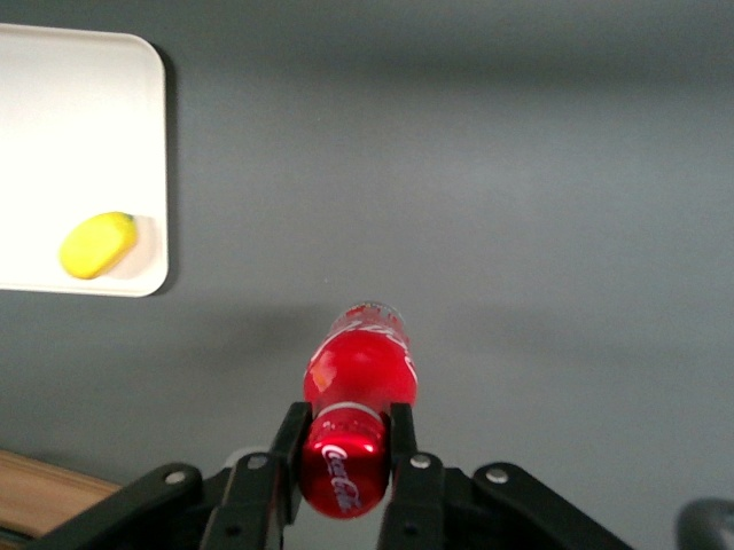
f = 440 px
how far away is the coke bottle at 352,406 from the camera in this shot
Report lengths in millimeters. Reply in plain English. I'd say 136 mm.
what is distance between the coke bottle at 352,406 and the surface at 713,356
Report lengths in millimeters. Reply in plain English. approx 571 mm
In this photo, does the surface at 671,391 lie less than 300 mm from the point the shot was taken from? No
